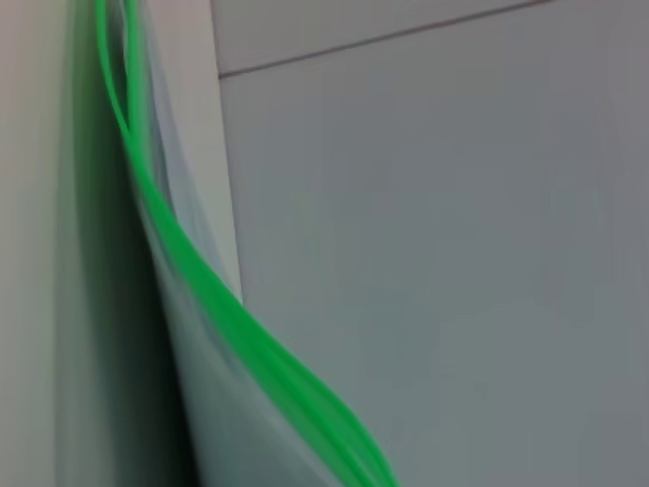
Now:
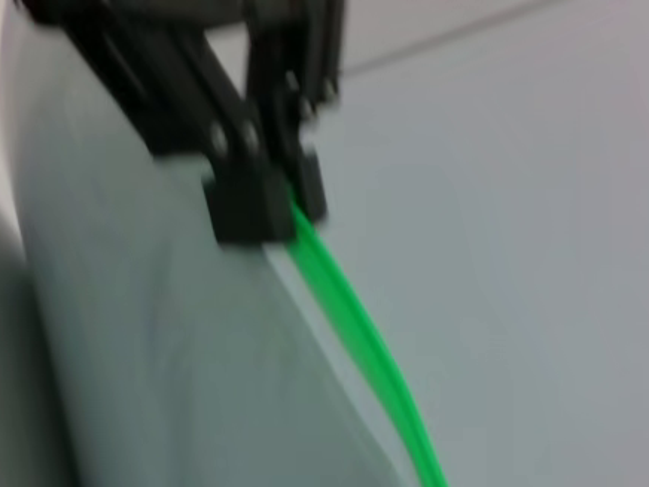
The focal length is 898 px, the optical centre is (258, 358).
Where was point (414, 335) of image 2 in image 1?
[553, 291]
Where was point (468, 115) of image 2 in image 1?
[642, 74]
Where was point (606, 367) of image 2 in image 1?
out of view
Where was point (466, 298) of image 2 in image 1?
[614, 261]
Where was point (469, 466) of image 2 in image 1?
[592, 428]
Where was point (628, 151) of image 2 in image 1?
out of view
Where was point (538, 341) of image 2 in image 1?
out of view
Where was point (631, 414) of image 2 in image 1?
out of view
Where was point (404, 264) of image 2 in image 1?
[553, 218]
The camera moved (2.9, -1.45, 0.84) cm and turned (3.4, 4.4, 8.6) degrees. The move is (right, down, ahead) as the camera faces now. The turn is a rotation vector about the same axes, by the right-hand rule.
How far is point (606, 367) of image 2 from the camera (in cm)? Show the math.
In image 1: out of view, so can't triangulate
Estimated depth ≈ 43.3 cm
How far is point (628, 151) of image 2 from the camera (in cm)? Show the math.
In image 1: out of view, so can't triangulate
Estimated depth ≈ 47.6 cm
